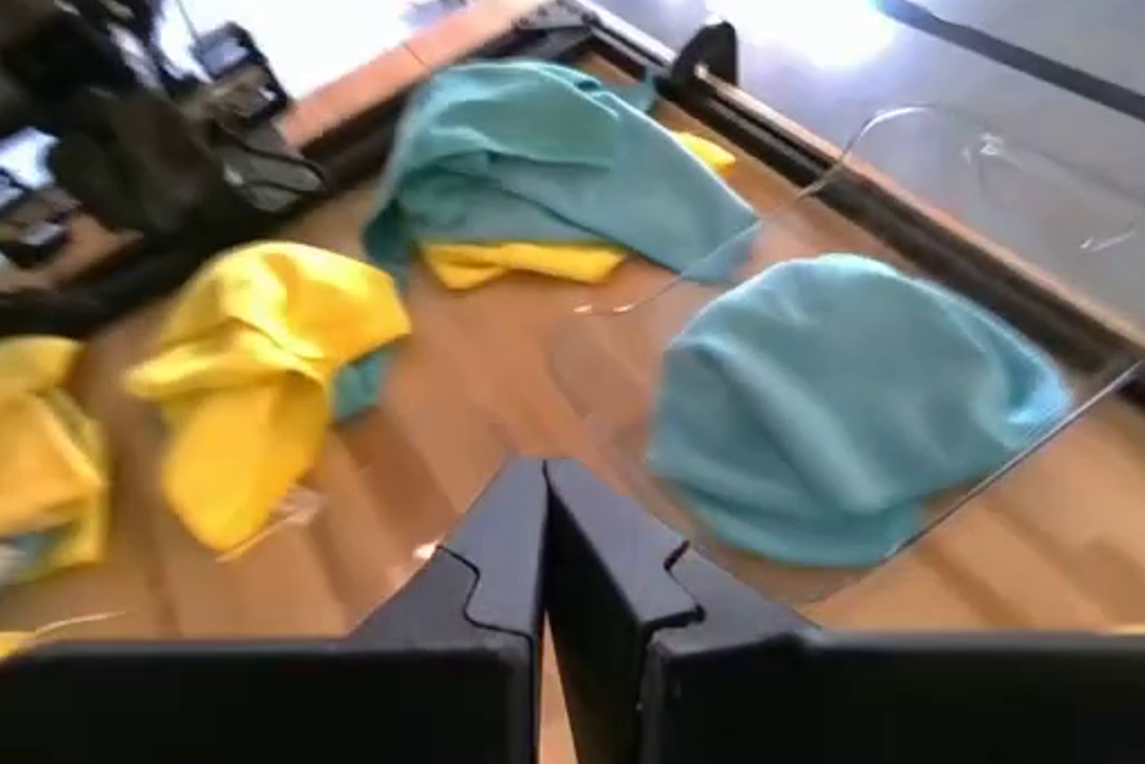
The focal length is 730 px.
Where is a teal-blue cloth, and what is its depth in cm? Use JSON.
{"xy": [857, 393], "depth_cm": 36.5}
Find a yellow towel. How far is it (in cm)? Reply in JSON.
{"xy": [469, 263], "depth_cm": 52.8}
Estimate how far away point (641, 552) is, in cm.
7.3
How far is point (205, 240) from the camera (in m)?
0.612
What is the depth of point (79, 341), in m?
0.605
